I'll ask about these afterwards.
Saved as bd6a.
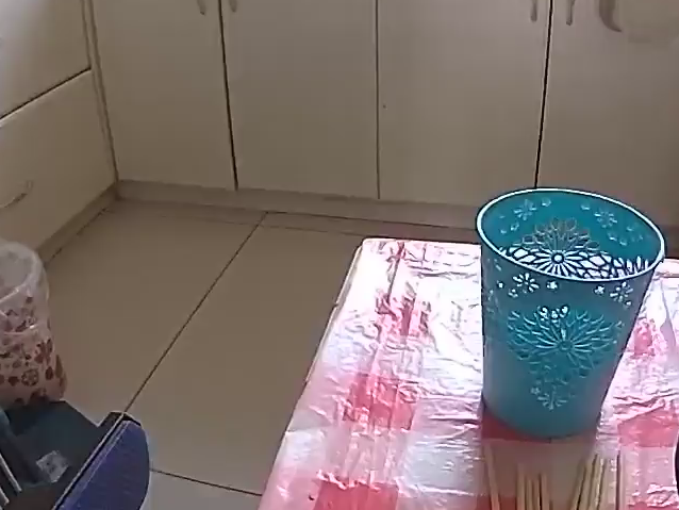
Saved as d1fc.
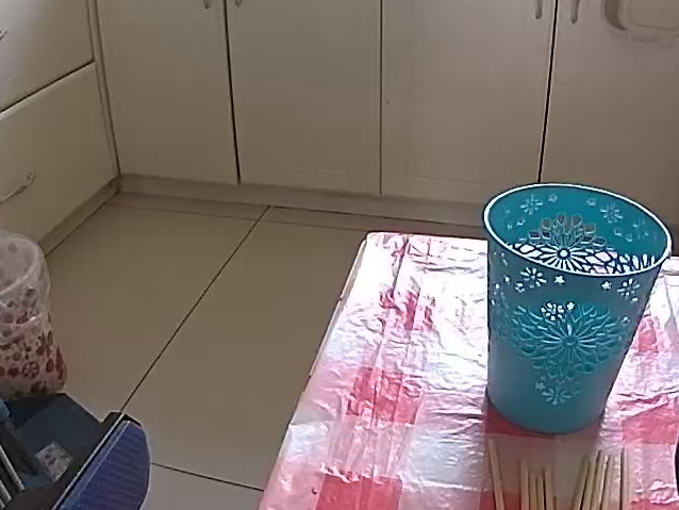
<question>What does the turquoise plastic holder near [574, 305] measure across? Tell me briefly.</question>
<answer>roughly 11.5 cm</answer>
